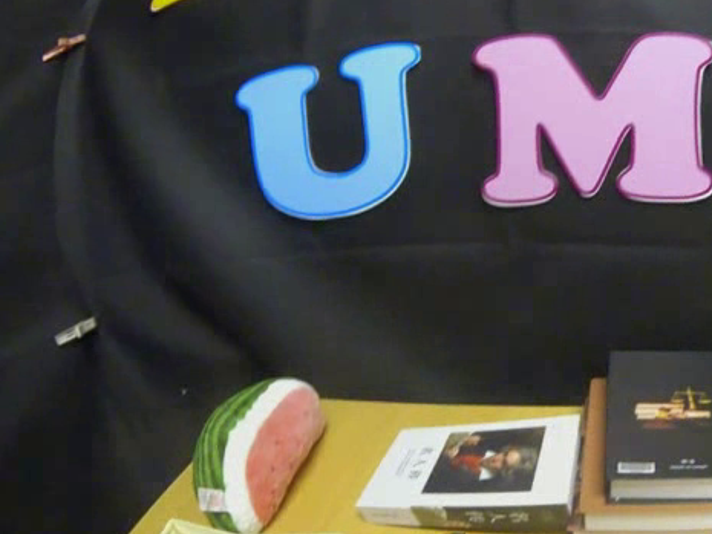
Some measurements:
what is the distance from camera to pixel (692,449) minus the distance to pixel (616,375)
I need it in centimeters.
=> -18.0cm
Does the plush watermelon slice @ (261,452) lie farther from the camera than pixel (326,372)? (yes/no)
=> No
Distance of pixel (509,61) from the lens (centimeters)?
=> 67.6cm
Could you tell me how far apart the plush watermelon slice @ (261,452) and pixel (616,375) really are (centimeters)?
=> 47.9cm
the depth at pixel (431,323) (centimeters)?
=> 83.8cm
